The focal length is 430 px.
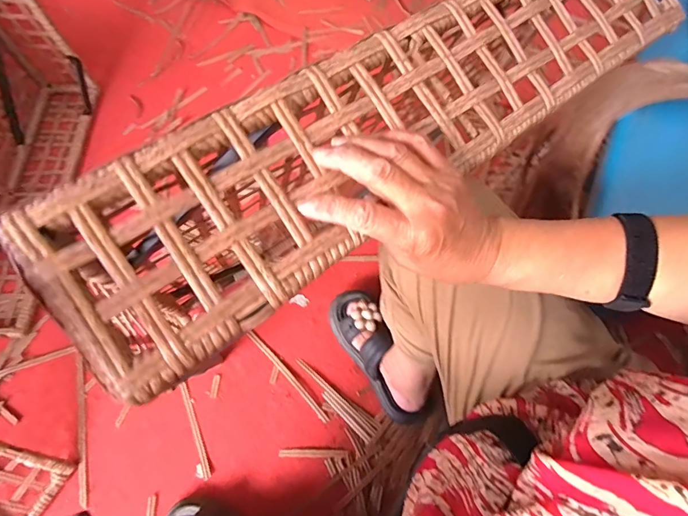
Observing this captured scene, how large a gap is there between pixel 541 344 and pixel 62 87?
122.9cm

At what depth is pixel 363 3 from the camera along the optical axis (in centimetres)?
126.0

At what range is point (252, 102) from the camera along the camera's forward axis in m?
0.311

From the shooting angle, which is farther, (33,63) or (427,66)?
(33,63)

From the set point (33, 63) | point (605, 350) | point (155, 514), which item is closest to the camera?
point (605, 350)

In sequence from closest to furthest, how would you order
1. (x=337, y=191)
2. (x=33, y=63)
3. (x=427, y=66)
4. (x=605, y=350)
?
(x=337, y=191)
(x=427, y=66)
(x=605, y=350)
(x=33, y=63)

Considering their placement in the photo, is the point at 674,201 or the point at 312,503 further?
the point at 312,503

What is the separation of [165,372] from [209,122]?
0.542ft

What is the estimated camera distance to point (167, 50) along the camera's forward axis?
1202 millimetres

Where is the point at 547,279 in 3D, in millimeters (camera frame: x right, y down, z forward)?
(158, 17, 321)

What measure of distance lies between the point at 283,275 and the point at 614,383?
236 millimetres

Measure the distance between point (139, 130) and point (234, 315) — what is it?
971mm

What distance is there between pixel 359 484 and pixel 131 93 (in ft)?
3.437

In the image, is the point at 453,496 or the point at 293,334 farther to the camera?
the point at 293,334

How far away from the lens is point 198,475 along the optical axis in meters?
0.782

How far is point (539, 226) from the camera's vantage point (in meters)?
0.329

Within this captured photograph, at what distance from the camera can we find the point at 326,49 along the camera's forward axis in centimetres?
120.7

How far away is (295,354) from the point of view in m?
0.866

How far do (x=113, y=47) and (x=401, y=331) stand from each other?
1109 mm

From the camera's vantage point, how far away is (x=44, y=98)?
1112 mm

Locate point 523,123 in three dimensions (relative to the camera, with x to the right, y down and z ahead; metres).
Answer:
(0.155, -0.115, 0.358)

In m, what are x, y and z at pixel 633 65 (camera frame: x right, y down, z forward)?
(0.371, -0.245, 0.517)

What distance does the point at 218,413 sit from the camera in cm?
83.1
